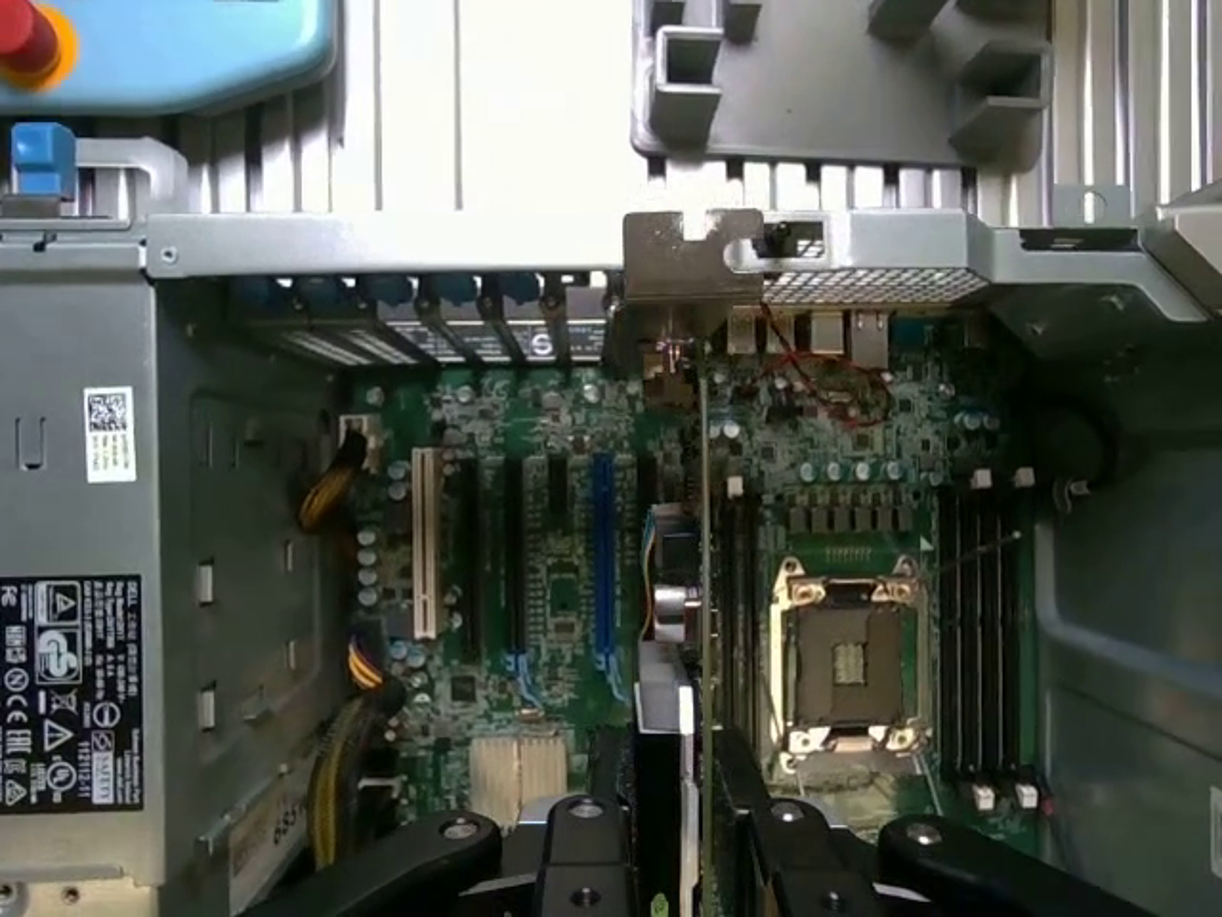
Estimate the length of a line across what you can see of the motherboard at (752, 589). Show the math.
Physical size ~ 32.3 cm
Edge pixels: (350, 603), (1029, 581)
Size in the image = sqrt((1029 - 350)**2 + (603 - 581)**2) = 679 px
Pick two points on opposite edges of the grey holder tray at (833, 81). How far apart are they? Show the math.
Physical size ~ 19.1 cm
Edge pixels: (634, 84), (1049, 84)
Size in the image = 1049 - 634 = 415 px
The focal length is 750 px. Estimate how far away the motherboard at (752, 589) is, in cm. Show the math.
Depth = focal length * physical size / size in the image = 750 * 32.3 / 679 = 35.7 cm
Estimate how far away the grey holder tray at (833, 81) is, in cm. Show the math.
Depth = focal length * physical size / size in the image = 750 * 19.1 / 415 = 34.5 cm
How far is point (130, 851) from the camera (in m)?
0.20
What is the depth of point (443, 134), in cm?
37.1
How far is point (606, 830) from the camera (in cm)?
9.4
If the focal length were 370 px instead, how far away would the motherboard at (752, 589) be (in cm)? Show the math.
Depth = focal length * physical size / size in the image = 370 * 32.3 / 679 = 17.6 cm
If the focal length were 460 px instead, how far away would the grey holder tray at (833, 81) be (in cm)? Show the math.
Depth = focal length * physical size / size in the image = 460 * 19.1 / 415 = 21.2 cm
